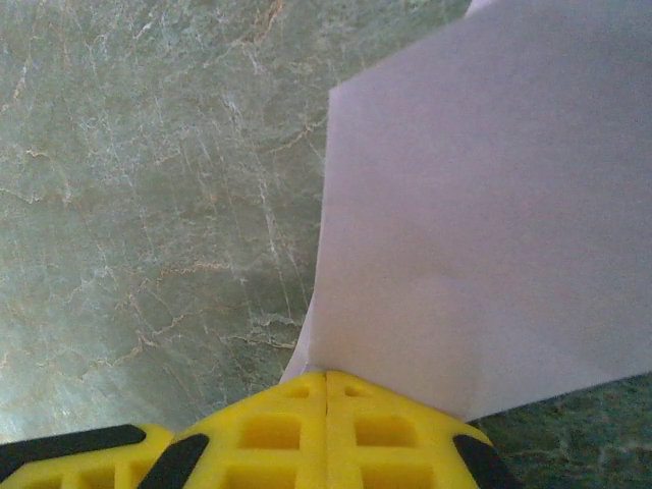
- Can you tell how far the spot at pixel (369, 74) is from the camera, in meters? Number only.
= 0.071
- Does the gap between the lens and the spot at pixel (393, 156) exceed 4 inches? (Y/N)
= N.
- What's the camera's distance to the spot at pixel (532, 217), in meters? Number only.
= 0.060
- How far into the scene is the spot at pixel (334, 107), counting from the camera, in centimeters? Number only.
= 7.7
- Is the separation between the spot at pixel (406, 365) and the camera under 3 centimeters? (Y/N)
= N.
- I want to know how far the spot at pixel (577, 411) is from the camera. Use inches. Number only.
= 2.5
